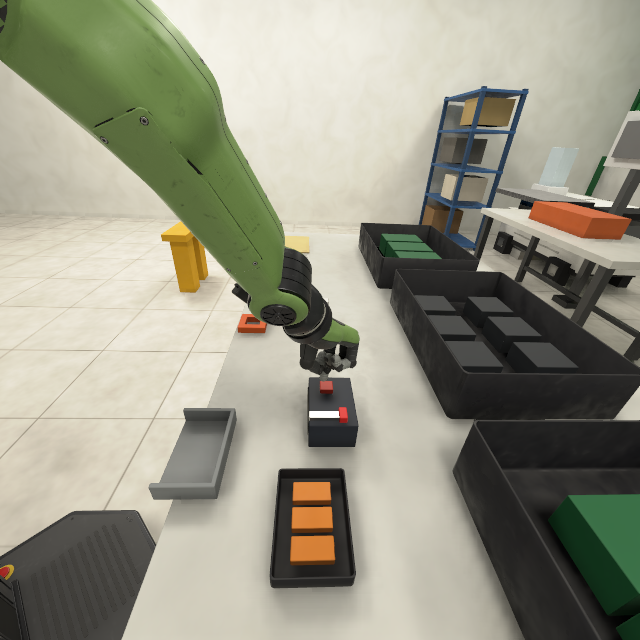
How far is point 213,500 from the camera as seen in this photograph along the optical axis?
48.6 centimetres

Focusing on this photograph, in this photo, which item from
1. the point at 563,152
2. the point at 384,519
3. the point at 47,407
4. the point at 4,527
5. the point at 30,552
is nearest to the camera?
the point at 384,519

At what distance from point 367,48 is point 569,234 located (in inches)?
152.35

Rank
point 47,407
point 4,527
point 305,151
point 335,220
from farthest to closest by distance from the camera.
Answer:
1. point 335,220
2. point 305,151
3. point 47,407
4. point 4,527

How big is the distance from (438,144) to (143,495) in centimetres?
558.8

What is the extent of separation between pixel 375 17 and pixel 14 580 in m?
5.992

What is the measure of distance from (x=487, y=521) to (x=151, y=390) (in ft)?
6.186

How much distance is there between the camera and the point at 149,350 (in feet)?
7.112

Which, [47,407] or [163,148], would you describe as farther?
[47,407]

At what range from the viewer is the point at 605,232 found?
224.2 centimetres

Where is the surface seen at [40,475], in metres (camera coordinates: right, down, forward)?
(-1.250, 0.695, 1.365)

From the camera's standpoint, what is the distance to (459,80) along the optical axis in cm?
447.4

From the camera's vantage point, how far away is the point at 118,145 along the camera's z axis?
0.558 ft

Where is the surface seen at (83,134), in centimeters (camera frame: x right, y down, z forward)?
(-360.2, -282.5, 464.8)

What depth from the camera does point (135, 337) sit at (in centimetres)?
229.4

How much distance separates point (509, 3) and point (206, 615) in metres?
6.460

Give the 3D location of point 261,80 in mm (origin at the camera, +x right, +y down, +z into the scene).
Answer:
(-842, -3446, 4391)

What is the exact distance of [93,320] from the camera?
246.8 cm

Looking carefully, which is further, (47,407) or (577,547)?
(47,407)

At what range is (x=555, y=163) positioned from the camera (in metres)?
3.794

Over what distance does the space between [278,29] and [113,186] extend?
3.446 meters

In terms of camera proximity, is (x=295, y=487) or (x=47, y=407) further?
(x=47, y=407)

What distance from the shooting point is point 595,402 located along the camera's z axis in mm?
636
